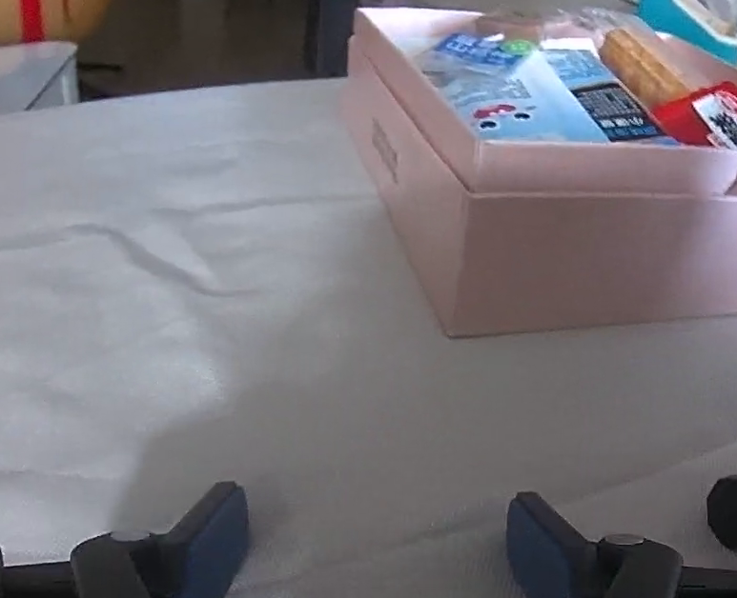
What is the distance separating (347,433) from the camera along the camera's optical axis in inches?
7.45

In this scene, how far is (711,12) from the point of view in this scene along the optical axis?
92.3 centimetres

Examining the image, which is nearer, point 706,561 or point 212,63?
point 706,561

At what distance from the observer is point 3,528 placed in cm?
15.1

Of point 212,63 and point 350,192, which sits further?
point 212,63

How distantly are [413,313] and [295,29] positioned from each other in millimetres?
2784

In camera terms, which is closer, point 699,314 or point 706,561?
point 706,561

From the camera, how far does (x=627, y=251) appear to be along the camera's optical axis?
0.223m

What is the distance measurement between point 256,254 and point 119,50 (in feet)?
8.492

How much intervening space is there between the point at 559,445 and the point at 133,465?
114 mm

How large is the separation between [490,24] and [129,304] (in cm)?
21.9

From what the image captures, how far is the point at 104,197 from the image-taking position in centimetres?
29.8

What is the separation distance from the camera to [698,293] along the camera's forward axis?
0.239 metres

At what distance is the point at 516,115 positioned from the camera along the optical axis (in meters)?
0.261

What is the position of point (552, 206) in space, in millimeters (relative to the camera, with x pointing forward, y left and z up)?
(208, -55, 28)

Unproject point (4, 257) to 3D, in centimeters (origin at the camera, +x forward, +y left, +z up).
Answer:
(25.5, 14.3, 1.8)

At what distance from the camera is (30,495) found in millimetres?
161

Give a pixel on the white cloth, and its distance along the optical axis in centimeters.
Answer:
[10, 316], 22.3 centimeters
